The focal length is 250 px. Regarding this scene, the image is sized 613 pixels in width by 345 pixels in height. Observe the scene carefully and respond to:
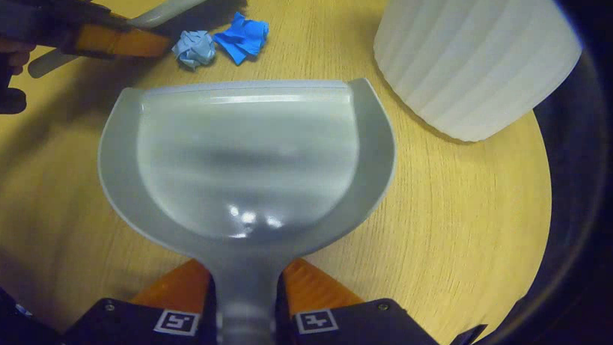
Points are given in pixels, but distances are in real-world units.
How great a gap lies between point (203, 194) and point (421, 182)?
0.575 ft

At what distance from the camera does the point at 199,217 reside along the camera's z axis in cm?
14.6

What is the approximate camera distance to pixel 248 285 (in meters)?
0.113

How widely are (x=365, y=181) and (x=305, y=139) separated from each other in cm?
5.6

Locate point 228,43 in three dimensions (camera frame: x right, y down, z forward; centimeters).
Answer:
(-6.9, -14.2, 19.2)

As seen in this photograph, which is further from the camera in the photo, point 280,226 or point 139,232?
point 280,226

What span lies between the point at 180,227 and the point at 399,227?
0.523ft

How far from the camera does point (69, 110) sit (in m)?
0.152

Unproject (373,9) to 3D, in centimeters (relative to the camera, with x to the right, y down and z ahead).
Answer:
(12.8, -28.2, 28.9)

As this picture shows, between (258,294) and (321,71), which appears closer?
(258,294)

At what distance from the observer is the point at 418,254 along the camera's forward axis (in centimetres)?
17.0

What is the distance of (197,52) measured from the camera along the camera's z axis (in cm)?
17.9

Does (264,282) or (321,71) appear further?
(321,71)

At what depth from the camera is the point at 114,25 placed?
107 millimetres

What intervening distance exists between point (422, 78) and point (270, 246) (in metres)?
0.188

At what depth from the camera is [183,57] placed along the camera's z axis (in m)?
0.176

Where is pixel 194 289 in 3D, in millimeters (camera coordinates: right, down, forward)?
(-47, 64, 91)

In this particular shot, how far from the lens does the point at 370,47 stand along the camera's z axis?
244 millimetres

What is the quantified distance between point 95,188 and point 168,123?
9.1cm

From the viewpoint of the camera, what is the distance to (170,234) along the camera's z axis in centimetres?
12.3

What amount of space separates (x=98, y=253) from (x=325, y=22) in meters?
0.370
